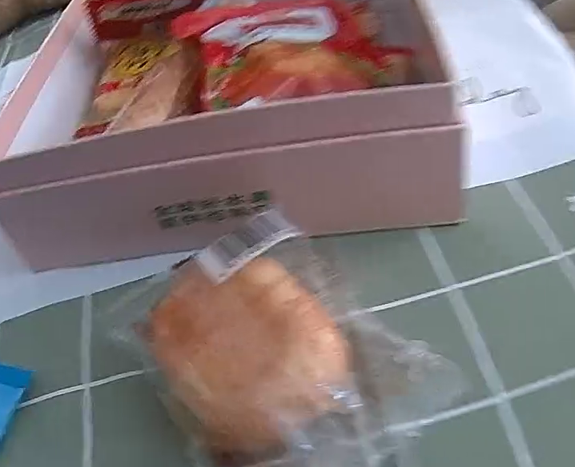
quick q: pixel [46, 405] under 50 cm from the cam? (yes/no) yes
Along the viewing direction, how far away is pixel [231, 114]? approximately 20.7 cm
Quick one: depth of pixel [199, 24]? approximately 29.9 cm
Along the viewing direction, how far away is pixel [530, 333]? approximately 20.0 cm
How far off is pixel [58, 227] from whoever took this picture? approximately 24.5 cm
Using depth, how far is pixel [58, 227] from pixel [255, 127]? approximately 9.9 cm
